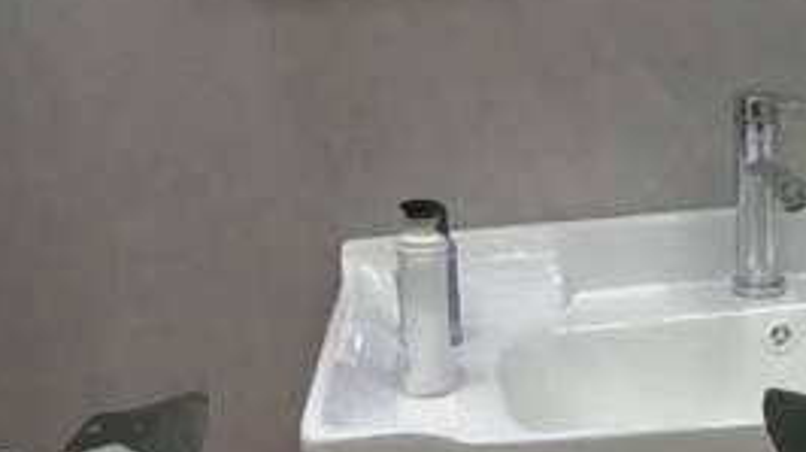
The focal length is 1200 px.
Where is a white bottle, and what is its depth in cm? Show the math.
Location: (425, 268)
Edges: (420, 222), (433, 394)
Size in the image = sqrt((433 - 420)**2 + (394 - 222)**2) = 172 px
Physical size ~ 13.1 cm
Depth = focal length * physical size / size in the image = 1200 * 13.1 / 172 = 91.4 cm
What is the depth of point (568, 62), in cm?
116.2
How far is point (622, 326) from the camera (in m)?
1.05
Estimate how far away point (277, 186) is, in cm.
117.4
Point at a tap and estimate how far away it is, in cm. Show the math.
Location: (774, 192)
Edges: (772, 92), (772, 295)
Size in the image = 295 - 92 = 203 px
Physical size ~ 19.2 cm
Depth = focal length * physical size / size in the image = 1200 * 19.2 / 203 = 113.5 cm
